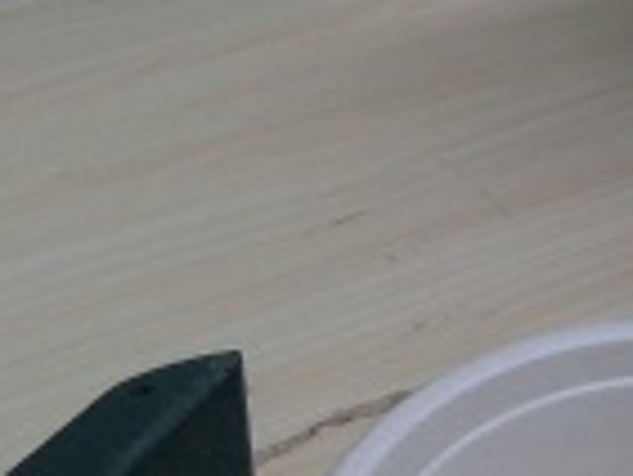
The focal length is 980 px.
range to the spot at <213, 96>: 397 millimeters
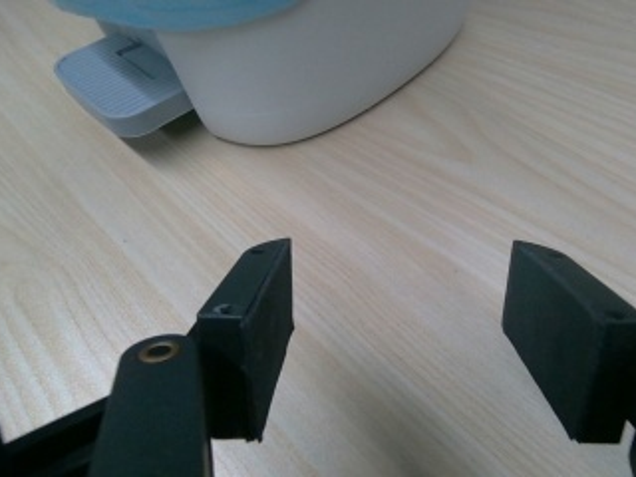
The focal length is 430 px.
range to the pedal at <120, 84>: 192 millimeters
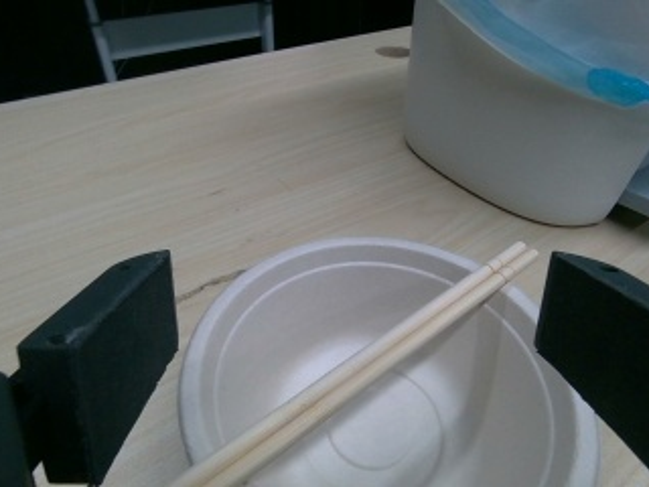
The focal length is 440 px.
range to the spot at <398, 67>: 511 millimeters
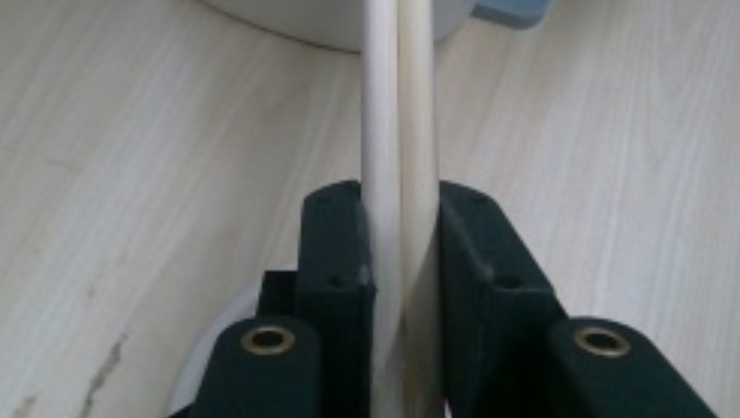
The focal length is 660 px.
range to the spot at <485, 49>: 328 millimeters
